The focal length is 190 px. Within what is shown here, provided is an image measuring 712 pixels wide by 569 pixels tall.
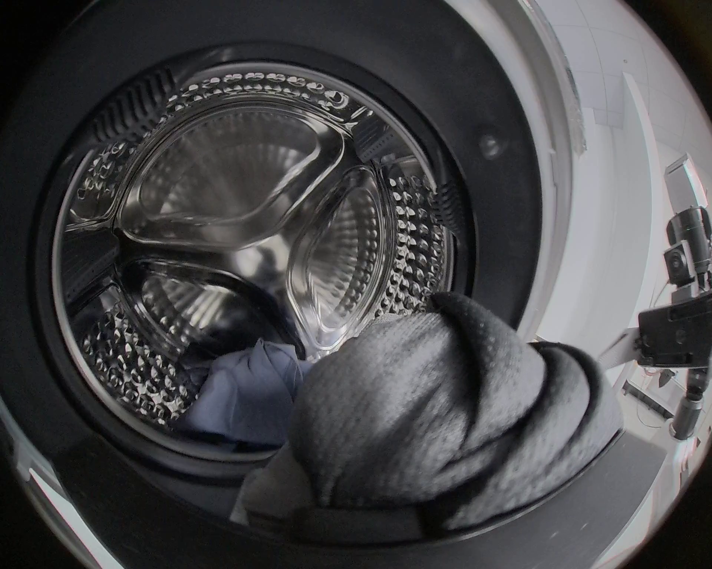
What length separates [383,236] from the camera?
399mm

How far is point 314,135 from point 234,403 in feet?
1.239

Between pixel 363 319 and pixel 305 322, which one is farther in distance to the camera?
pixel 363 319

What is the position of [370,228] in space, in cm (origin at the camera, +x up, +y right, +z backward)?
(11.4, 3.0, -38.6)

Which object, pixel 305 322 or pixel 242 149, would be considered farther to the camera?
pixel 305 322

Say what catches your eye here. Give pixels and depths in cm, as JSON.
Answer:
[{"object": "blue garment", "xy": [244, 392], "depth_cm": 17.1}]

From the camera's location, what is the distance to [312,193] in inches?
11.06

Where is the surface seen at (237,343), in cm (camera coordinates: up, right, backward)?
(-11.1, -22.3, -32.0)

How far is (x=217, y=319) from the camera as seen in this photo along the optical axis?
28.6 centimetres

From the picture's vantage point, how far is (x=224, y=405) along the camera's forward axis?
0.518ft

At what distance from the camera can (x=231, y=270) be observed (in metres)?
0.262

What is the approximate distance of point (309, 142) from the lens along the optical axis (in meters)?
0.256

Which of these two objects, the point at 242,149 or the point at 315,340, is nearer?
the point at 242,149

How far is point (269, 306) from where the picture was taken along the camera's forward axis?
305 millimetres

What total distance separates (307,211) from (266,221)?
63mm

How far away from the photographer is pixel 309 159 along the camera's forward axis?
0.871 ft

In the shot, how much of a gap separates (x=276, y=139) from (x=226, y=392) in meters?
0.339

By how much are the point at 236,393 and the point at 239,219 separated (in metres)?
0.223
